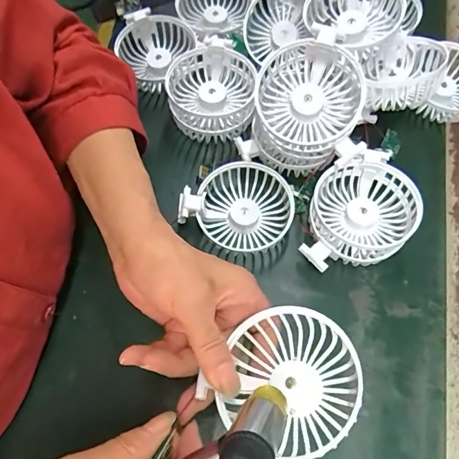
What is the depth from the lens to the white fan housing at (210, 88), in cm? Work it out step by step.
Opposite edges: (214, 35), (215, 140)
Physical span parallel to the image plane ≈ 10.8 cm
Span in pixels = √((215 - 214)² + (140 - 35)²) = 105 px
Focal length ≈ 410 px
Depth = focal length × physical span / span in pixels = 410 × 10.8 / 105 = 42.2 cm
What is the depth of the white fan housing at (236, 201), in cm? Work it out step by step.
Opposite edges: (178, 207), (295, 207)
Physical span parallel to the image plane ≈ 11.2 cm
Span in pixels = 295 - 178 = 117 px
Depth = focal length × physical span / span in pixels = 410 × 11.2 / 117 = 39.2 cm
